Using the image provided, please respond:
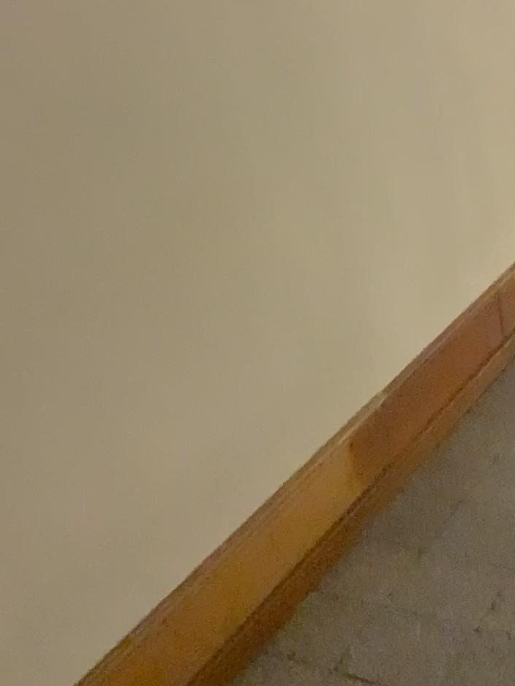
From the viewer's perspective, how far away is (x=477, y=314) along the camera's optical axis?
10.4ft

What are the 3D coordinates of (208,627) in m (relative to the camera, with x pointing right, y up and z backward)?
(-0.09, -0.51, -2.20)

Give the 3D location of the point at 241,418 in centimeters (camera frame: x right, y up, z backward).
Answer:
(-3, -15, -230)

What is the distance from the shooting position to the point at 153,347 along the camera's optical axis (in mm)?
2046

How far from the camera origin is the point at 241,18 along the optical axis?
2.17 m

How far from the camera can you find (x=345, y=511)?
2.61 metres

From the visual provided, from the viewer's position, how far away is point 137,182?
196cm

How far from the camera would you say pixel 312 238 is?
2.46 m

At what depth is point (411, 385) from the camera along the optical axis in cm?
285

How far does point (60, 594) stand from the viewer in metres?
1.91

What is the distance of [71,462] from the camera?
6.22ft
